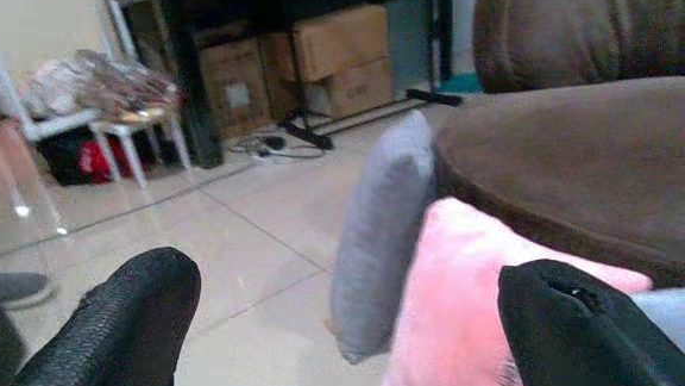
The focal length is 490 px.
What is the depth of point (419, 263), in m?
0.637
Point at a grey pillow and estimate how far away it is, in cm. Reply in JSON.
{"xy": [393, 194], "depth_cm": 73.7}
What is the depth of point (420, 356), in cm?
60.5
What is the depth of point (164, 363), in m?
0.082
